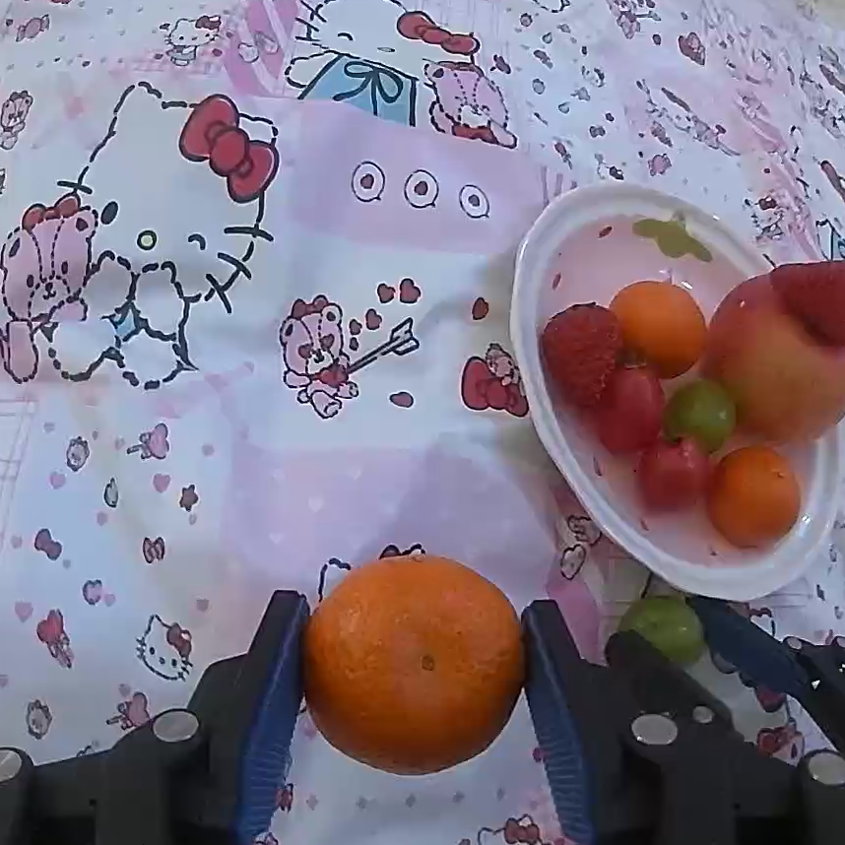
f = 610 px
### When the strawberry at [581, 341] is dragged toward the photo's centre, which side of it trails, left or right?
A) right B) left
A)

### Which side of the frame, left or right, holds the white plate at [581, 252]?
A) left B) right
B)

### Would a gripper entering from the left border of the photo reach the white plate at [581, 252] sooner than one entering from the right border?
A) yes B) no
B)

